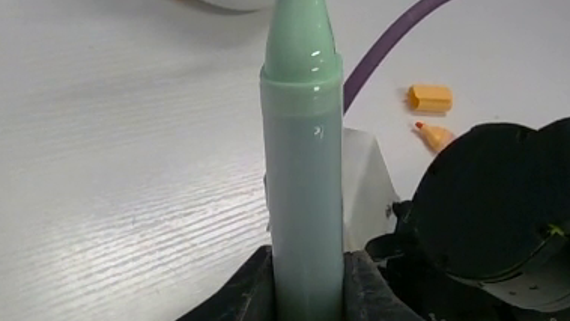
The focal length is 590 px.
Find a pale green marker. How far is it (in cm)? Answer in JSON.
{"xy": [300, 82], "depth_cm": 9.8}
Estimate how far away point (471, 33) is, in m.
0.617
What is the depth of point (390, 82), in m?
0.531
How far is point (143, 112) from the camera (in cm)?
41.0
